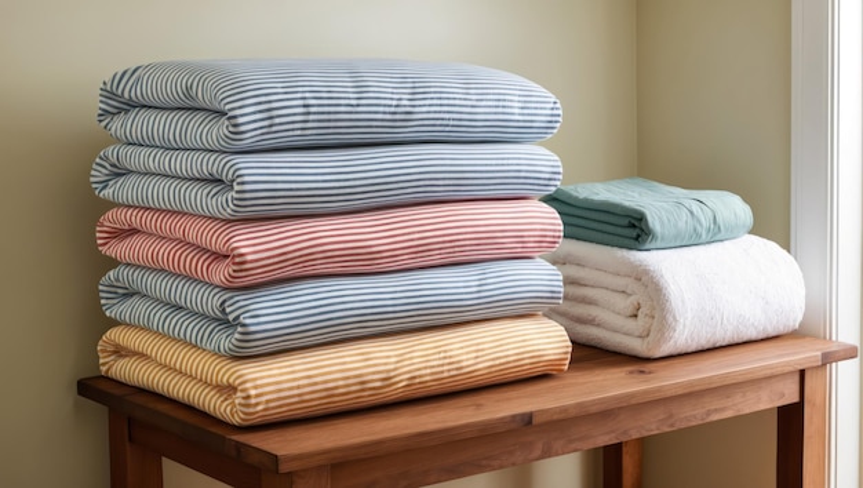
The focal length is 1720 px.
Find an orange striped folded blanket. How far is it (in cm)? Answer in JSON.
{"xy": [334, 368], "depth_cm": 182.5}
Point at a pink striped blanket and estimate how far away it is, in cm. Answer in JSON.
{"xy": [328, 240], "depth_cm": 182.2}
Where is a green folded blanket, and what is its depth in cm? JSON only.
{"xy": [647, 214], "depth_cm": 214.3}
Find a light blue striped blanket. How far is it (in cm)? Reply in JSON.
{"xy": [321, 177], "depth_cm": 181.4}
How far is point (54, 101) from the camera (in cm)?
201.2
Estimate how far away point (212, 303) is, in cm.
180.8
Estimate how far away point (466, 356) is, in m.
1.93
